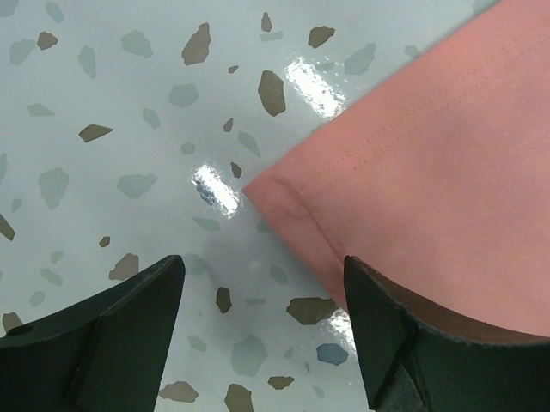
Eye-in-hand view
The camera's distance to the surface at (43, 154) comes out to one hundred seventy-five millimetres.
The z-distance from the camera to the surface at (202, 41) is one hundred fifty-eight millimetres.
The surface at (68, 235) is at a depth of one hundred seventy-nine millimetres.
